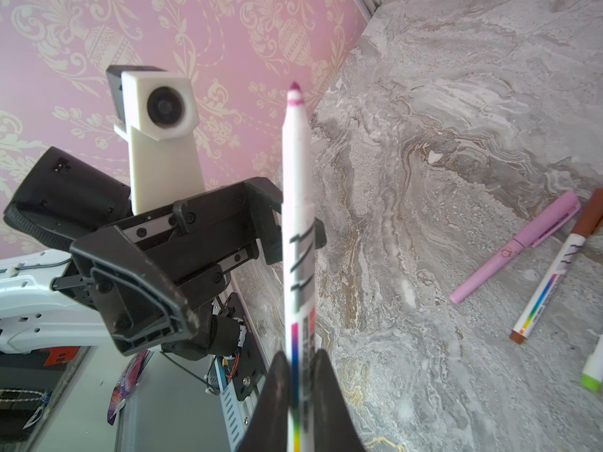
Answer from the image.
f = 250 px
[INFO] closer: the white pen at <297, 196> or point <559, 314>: the white pen at <297, 196>
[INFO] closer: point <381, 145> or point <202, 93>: point <381, 145>
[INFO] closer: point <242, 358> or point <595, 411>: point <595, 411>
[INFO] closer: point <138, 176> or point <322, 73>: point <138, 176>
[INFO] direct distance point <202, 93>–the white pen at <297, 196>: 0.619 m
